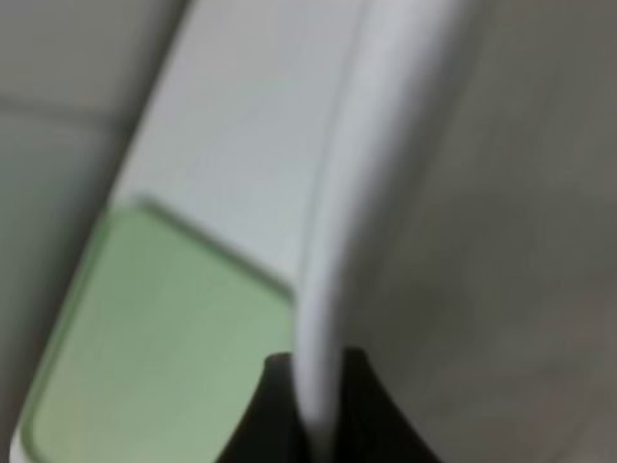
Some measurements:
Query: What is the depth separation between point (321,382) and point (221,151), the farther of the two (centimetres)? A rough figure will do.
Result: 50 centimeters
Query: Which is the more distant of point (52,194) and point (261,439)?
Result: Point (52,194)
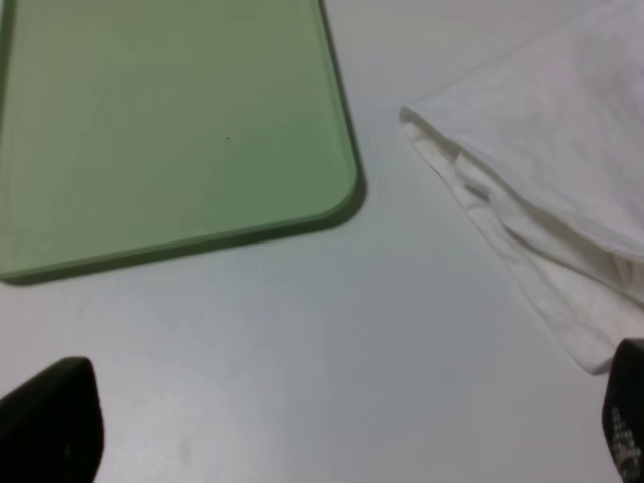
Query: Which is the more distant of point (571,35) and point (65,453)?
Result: Point (571,35)
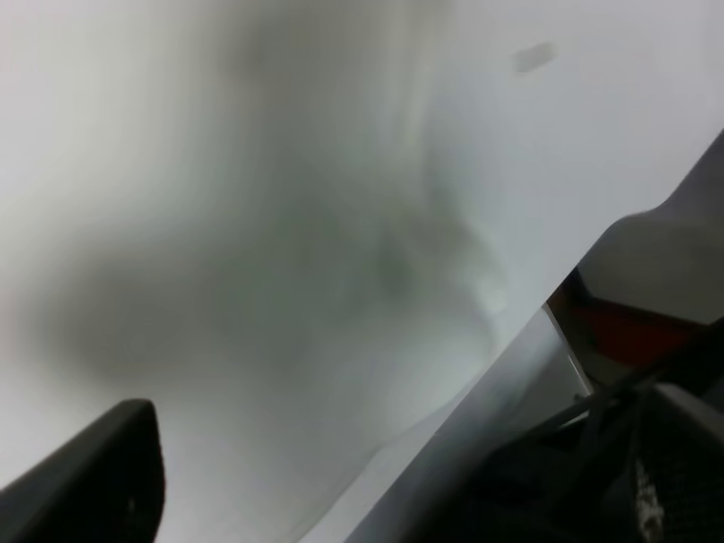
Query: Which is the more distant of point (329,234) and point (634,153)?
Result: Point (634,153)
